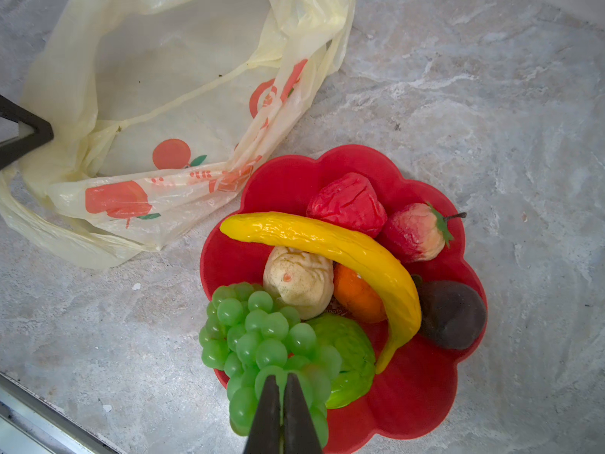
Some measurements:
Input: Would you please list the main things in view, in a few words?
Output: Plastic bag, red dish, assorted fruit-like items, gripper
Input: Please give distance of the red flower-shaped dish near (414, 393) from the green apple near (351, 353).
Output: Looks like 3.0 inches.
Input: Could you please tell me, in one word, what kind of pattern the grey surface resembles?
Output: Marble
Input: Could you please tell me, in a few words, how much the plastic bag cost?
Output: Can't tell from the photo
